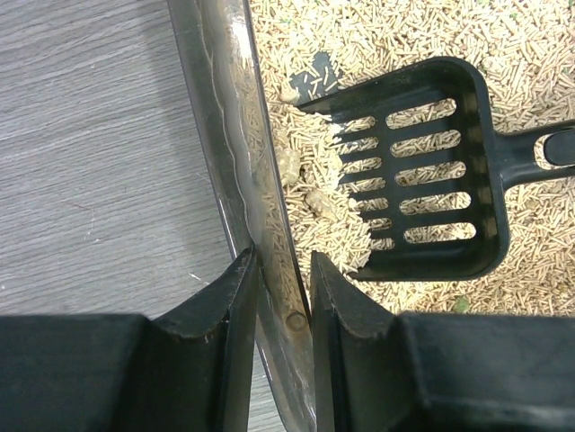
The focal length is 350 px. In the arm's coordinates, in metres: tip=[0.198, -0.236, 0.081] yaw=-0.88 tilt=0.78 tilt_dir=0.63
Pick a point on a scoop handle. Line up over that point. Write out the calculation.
Scoop handle: pixel (519, 168)
Going straight down, the gripper lands at: (282, 257)
Offset right in the image: about 0.099 m
Offset up in the image: about 0.039 m
Image right, in the arm's axes = (cos(yaw), sin(yaw)) = (cos(-0.88), sin(-0.88)) = (0.637, -0.771)
Image up, in the arm's axes = (-sin(yaw), cos(yaw)) = (0.771, 0.637)
Move = offset right * image right + offset up * image up = 0.099 * (0.637, -0.771) + 0.039 * (0.771, 0.637) = (0.093, -0.051) m
Goal = tip + move = (0.198, -0.236) + (0.093, -0.051) = (0.291, -0.287) m
Length of the move = sqrt(0.093^2 + (-0.051)^2) = 0.106 m
Lined up already (within 0.02 m)? 0.106 >= 0.02, so no
